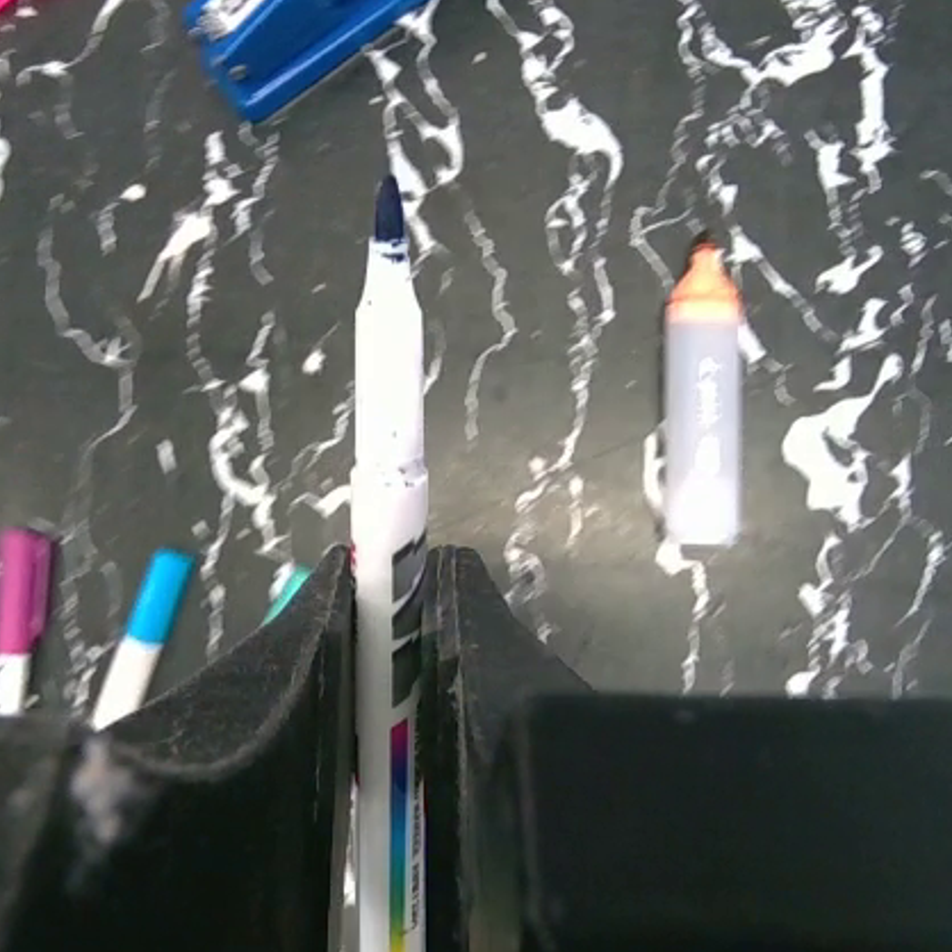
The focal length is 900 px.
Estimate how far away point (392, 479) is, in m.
0.127
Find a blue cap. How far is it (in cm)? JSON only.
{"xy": [169, 568], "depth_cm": 29.1}
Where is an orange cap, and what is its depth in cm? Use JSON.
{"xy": [707, 294], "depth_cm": 28.7}
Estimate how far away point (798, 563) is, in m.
0.289
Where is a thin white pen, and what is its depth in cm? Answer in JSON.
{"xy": [388, 481], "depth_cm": 12.7}
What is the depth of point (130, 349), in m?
0.309
